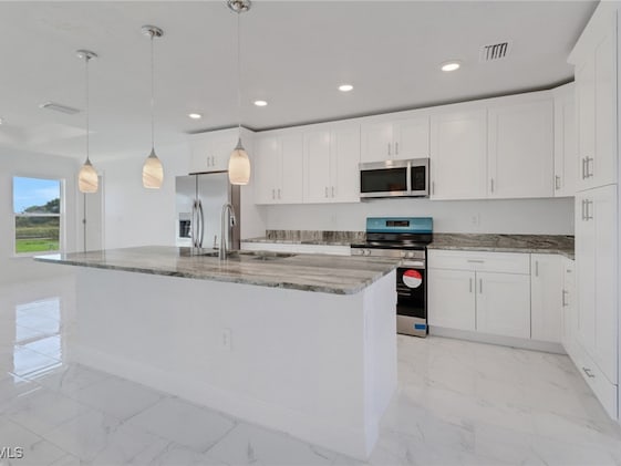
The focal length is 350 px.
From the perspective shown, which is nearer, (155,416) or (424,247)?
(155,416)

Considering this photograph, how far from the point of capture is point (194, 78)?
2.89m

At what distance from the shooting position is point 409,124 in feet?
12.1

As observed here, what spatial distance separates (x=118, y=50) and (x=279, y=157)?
2.25m

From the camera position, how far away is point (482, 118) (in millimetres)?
3400

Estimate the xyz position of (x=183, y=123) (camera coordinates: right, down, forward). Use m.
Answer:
(-1.56, -1.34, 4.23)

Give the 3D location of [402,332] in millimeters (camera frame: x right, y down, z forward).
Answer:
(909, 988, 3503)

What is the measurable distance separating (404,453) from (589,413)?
1.24 metres

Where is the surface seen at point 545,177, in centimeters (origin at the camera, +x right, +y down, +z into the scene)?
(211, -50, 321)

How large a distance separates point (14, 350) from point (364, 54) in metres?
3.75

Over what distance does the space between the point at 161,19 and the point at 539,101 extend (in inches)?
124

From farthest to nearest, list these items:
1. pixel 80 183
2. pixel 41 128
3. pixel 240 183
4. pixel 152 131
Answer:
pixel 41 128 > pixel 152 131 > pixel 80 183 > pixel 240 183

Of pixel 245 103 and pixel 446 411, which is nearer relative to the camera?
pixel 446 411

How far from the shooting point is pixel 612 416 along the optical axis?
1869 mm

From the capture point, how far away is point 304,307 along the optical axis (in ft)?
5.99

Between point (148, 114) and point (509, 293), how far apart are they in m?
4.11

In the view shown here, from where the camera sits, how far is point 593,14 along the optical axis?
1995 mm

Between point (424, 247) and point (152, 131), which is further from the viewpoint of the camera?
point (152, 131)

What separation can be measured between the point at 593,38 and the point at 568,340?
83.3 inches

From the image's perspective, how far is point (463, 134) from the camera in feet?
11.4

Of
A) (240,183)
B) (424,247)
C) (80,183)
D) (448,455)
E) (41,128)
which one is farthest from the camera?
(41,128)

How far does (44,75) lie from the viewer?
2.83m

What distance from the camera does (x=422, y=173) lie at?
3.63 meters
